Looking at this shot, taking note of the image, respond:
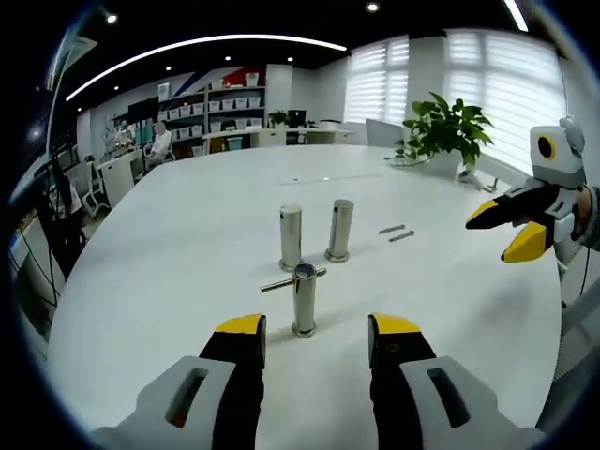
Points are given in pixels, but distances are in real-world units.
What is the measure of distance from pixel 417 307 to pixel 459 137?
773mm

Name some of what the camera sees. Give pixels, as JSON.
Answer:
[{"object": "cotter pin", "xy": [280, 282]}]

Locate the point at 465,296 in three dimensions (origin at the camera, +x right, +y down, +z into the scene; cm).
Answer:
(16.9, 7.4, 16.1)

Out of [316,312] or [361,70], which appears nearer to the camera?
[316,312]

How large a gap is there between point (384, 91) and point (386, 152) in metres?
2.680

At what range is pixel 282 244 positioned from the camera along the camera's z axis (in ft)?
0.615

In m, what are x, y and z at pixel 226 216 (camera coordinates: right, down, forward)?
(-0.135, -0.021, 0.292)

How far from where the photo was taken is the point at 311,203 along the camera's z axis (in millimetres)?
342

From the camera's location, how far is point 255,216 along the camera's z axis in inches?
11.67

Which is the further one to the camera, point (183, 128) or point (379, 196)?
point (183, 128)

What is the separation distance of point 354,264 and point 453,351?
5.43 inches

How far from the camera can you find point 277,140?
2581mm

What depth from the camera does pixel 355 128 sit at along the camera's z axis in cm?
338.5

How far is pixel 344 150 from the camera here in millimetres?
931

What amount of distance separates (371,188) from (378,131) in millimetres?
1085

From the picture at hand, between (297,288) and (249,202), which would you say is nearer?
(297,288)

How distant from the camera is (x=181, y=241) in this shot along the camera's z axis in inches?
9.00

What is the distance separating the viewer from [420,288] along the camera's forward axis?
7.04 inches
